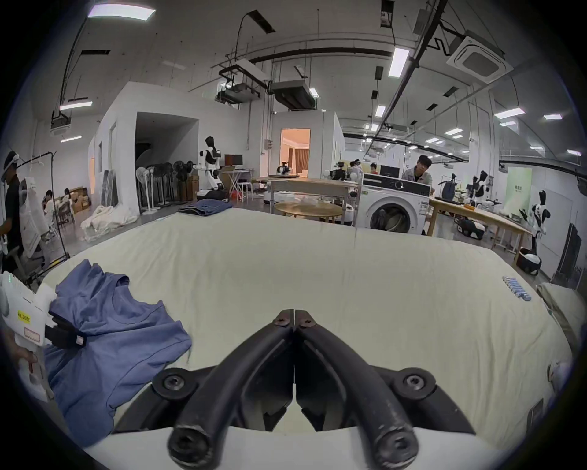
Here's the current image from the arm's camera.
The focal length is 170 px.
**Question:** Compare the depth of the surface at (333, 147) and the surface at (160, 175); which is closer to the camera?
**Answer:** The surface at (160, 175).

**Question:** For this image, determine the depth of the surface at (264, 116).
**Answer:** 5.16 m.

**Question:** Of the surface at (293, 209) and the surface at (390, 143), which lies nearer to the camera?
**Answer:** The surface at (293, 209).

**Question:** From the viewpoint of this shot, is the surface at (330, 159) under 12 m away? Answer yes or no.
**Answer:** Yes.

